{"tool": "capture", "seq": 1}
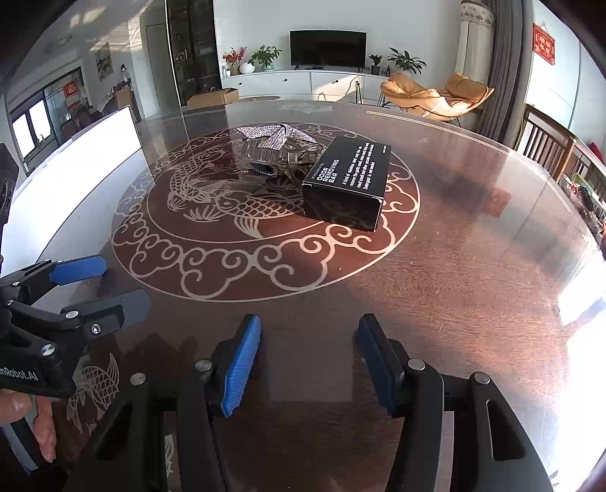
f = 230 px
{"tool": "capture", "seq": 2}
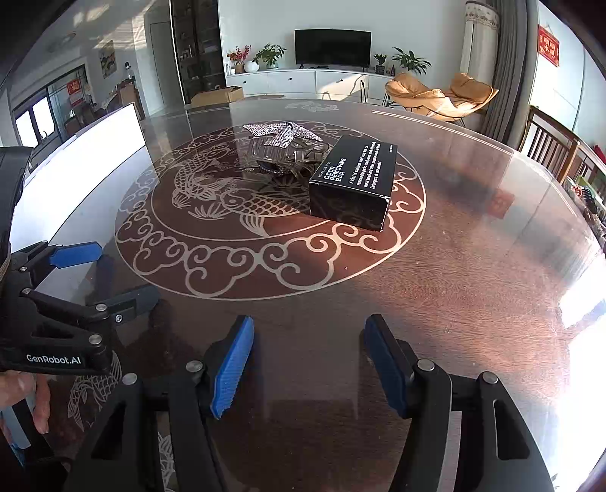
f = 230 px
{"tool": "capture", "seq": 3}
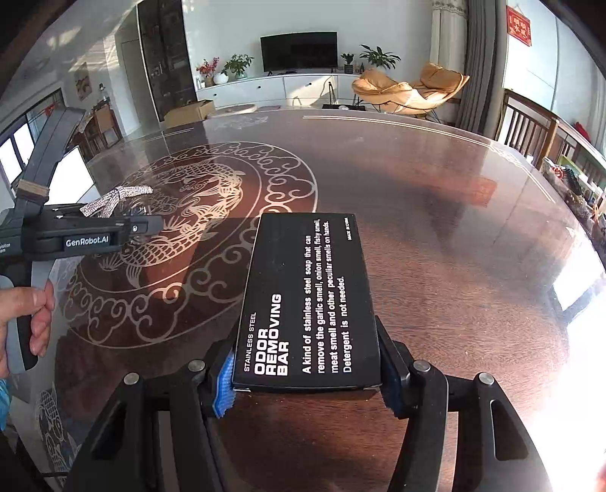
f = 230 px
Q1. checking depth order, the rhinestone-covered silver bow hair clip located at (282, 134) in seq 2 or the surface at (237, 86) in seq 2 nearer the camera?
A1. rhinestone-covered silver bow hair clip located at (282, 134) in seq 2

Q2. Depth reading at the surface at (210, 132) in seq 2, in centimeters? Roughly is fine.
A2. 34

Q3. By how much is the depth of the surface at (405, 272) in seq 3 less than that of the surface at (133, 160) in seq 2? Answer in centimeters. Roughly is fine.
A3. 16

